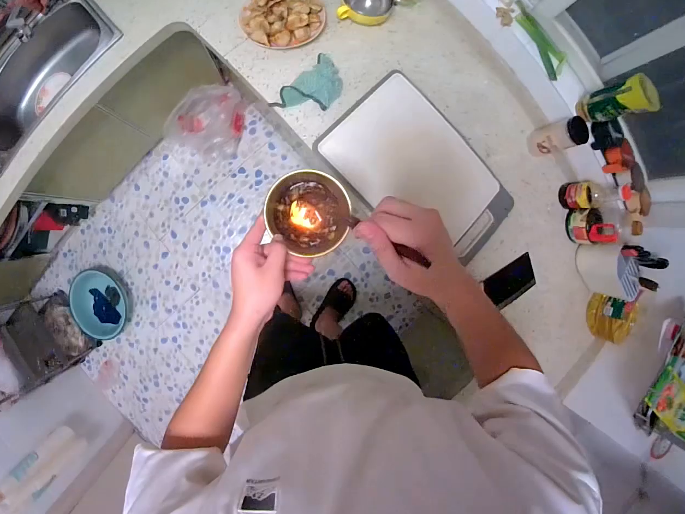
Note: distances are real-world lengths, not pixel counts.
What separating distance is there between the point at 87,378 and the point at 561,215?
6.772 feet

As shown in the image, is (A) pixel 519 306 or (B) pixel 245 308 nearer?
(B) pixel 245 308

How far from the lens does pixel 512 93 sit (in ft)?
2.316

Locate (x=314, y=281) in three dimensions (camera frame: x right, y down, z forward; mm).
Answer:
(-124, 106, 1489)

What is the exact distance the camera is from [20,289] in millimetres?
1059

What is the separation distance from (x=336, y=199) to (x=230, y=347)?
9.73 inches

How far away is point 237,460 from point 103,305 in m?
1.421

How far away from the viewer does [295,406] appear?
1.432ft

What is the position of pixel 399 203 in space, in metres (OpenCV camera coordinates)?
(0.059, -0.054, 0.341)

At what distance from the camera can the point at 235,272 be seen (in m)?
0.410

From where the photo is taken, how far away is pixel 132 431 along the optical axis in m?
1.330

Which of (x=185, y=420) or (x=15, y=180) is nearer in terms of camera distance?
(x=185, y=420)

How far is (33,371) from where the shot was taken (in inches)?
36.12

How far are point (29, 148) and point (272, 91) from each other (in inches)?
26.61

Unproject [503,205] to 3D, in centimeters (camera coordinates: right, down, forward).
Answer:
(40.0, -11.6, 75.5)

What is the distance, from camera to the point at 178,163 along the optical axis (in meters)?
1.360

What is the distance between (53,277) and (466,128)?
6.277 ft

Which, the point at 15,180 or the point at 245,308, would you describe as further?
the point at 15,180

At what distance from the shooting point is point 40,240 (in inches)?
44.07

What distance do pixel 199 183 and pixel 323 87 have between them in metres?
0.935

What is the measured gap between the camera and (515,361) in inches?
14.80
